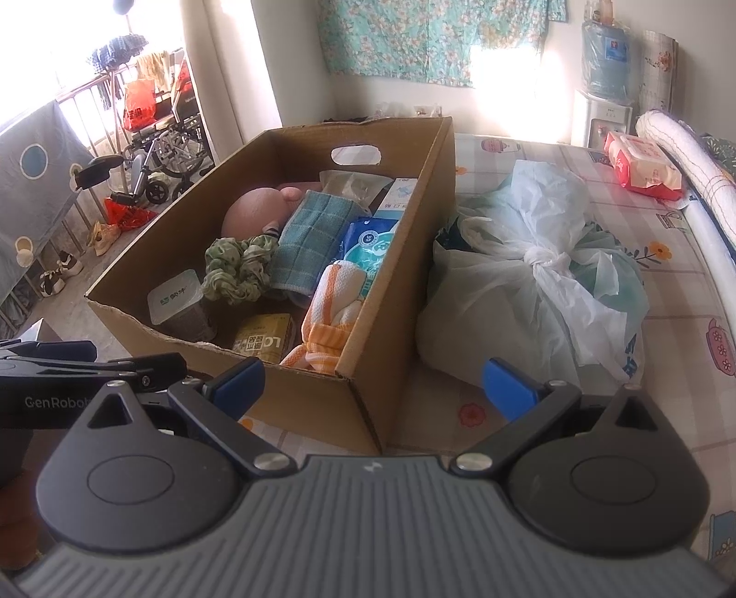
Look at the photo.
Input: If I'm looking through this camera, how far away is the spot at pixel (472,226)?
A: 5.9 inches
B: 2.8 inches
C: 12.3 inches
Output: C: 12.3 inches
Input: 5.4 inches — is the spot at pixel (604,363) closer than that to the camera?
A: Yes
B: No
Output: B: No
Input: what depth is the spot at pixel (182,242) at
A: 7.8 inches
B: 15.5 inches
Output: B: 15.5 inches
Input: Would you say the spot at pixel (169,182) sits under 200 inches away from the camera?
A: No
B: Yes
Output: B: Yes
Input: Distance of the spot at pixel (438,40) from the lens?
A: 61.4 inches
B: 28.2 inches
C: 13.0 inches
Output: A: 61.4 inches
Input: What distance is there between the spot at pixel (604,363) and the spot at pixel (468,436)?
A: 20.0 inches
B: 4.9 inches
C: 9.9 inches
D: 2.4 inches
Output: B: 4.9 inches
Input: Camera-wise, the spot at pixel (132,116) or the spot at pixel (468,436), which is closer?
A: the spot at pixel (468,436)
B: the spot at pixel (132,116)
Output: A: the spot at pixel (468,436)
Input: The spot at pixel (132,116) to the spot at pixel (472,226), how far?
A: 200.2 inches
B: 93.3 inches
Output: B: 93.3 inches
